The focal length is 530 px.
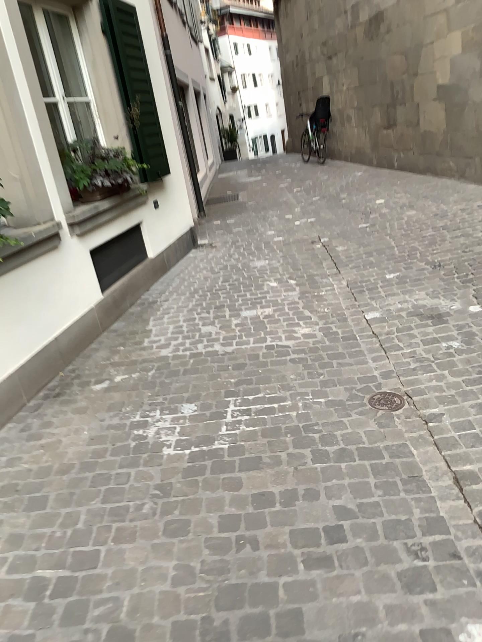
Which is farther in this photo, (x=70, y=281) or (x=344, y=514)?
(x=70, y=281)

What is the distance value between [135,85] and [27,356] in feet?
9.65

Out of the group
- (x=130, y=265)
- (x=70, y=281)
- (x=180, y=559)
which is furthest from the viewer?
(x=130, y=265)

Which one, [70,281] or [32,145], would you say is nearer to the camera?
[32,145]

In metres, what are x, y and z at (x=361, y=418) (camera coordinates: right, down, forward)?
(0.57, 0.47, 2.51)

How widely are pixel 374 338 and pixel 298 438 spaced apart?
1109 mm

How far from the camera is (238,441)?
8.05ft

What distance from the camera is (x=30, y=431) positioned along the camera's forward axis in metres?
2.73

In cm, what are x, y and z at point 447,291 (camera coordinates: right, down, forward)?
(145, -20, 374)

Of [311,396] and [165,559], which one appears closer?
[165,559]

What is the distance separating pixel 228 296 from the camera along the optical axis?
4.37 meters

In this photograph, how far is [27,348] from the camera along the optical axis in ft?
10.2

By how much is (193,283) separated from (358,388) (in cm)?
241

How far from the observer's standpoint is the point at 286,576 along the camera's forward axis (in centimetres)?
172

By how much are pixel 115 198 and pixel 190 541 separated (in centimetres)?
310

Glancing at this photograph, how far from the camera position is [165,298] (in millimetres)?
4527

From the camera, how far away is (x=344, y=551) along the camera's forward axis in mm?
1785

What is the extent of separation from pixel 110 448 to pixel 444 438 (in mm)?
1513

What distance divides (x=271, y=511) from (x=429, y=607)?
64cm

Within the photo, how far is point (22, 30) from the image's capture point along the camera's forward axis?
11.3 feet

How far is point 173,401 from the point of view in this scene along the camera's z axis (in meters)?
2.87

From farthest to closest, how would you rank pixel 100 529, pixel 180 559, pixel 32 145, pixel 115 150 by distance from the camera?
1. pixel 115 150
2. pixel 32 145
3. pixel 100 529
4. pixel 180 559

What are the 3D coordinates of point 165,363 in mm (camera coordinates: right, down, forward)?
(-477, 279, 3320)
